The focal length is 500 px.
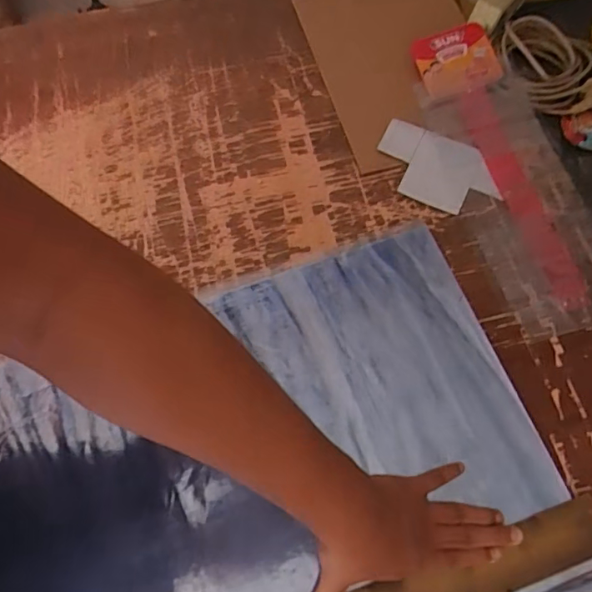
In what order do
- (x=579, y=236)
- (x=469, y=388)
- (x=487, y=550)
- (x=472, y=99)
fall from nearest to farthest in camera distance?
1. (x=487, y=550)
2. (x=469, y=388)
3. (x=579, y=236)
4. (x=472, y=99)

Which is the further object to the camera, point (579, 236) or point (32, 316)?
point (579, 236)

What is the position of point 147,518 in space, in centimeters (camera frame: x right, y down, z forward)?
(-14.3, 21.4, 47.8)

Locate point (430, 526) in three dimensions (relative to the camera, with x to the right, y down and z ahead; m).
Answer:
(0.114, 0.195, 0.420)

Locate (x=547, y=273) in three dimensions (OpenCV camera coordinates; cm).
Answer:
(28.9, -2.5, 57.2)

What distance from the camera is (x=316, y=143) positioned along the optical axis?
65.7 cm

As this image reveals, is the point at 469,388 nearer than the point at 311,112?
Yes

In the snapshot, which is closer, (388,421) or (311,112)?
(388,421)

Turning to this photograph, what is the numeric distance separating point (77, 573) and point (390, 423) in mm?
326

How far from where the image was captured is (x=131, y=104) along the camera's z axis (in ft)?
2.271

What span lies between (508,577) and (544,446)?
0.419ft

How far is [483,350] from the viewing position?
1.747 ft

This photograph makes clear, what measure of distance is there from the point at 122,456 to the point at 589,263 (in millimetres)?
560

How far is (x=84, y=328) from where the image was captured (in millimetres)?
248

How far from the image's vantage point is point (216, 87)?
2.312 ft

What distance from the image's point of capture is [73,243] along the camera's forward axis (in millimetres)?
245

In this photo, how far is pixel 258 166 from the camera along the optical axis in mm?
647

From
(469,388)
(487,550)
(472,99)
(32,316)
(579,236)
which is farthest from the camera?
(472,99)

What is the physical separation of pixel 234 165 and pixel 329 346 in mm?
279

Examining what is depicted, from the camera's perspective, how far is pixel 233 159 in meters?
0.652

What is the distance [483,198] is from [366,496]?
1.365 feet

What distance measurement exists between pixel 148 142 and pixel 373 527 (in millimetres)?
549

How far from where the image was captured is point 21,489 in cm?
49.0
